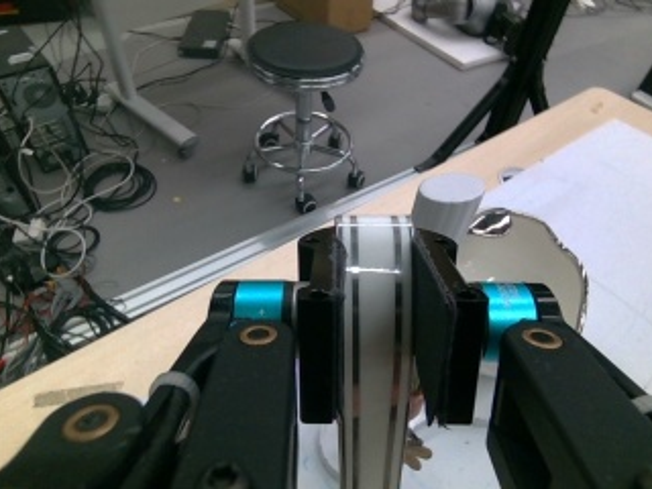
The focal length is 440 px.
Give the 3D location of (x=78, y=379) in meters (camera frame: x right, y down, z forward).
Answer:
(-0.209, 0.114, 0.373)

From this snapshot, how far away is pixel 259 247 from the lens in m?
1.293

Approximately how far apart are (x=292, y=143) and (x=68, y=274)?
32.33 inches

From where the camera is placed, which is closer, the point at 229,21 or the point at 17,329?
the point at 17,329

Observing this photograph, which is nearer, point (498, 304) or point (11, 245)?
point (498, 304)

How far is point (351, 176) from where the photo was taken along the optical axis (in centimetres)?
147.7

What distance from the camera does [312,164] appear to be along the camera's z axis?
1.528 m

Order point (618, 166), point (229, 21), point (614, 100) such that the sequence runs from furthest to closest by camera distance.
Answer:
point (229, 21), point (614, 100), point (618, 166)

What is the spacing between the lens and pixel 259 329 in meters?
0.072

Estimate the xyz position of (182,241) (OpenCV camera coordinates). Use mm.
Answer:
(-419, -9, 1294)

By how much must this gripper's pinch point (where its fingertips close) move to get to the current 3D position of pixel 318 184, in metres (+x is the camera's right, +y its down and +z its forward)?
(-0.035, -0.209, 1.370)

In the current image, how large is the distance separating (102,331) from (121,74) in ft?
3.270

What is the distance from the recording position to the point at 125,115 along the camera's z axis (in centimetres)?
167.8

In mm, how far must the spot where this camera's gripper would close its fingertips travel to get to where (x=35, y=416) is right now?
363

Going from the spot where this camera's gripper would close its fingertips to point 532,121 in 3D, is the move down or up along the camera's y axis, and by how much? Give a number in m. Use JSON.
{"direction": "up", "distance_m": 0.199}

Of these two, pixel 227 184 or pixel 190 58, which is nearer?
pixel 227 184

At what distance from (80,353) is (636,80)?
101.15 inches

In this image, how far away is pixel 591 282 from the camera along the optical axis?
44.9 cm

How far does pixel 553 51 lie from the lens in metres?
2.258

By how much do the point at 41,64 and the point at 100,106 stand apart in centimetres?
38.6

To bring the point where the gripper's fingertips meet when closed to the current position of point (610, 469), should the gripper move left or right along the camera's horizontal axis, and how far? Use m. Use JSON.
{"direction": "right", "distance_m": 0.019}

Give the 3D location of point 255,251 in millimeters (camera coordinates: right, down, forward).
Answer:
(-203, 21, 1280)

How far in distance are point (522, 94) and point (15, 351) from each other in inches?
64.29

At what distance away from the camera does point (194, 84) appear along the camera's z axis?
6.110 ft

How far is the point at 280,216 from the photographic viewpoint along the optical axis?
1.377 meters

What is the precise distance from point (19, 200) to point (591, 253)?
4.628ft

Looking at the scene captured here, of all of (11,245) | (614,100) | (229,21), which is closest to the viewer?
(614,100)
